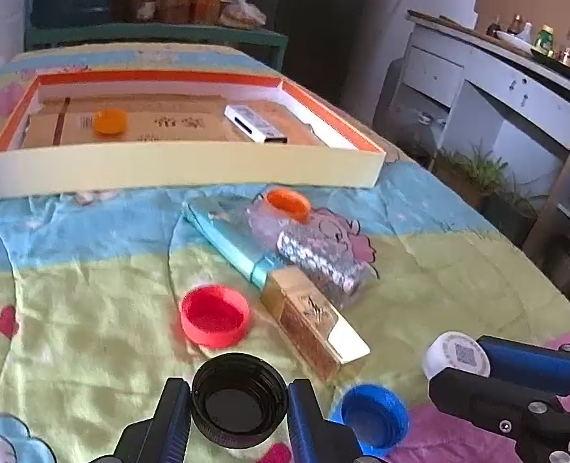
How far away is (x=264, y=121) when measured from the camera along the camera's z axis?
1.253 feet

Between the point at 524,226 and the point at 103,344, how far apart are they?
4.510 feet

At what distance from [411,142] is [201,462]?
178.9 centimetres

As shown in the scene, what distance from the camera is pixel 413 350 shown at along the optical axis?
0.632ft

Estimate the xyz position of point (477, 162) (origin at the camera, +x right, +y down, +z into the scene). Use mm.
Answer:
(763, -289, 1451)

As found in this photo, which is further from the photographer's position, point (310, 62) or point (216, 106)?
point (310, 62)

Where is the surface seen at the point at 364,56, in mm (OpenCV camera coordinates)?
(540, -1166, 2453)

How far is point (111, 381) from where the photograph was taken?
140mm

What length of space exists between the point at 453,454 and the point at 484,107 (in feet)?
5.29

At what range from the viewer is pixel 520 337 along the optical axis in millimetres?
226

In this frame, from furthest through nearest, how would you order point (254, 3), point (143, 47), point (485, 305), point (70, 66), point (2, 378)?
point (254, 3), point (143, 47), point (70, 66), point (485, 305), point (2, 378)

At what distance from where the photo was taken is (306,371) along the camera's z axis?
16.7 cm

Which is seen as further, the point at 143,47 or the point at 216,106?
the point at 143,47

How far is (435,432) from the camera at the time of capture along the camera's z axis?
154mm

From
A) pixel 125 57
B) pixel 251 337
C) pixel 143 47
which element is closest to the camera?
pixel 251 337

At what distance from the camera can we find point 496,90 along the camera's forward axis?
1.21 metres

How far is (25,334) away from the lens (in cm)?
14.4

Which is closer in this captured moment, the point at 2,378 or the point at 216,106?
the point at 2,378

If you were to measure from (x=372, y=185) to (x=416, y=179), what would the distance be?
0.08 meters

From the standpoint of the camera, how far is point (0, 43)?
21.99 inches

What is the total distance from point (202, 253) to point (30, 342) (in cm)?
10.5

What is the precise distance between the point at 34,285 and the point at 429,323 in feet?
0.70

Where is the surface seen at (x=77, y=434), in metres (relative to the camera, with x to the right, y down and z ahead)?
(-0.074, 0.071, 0.116)
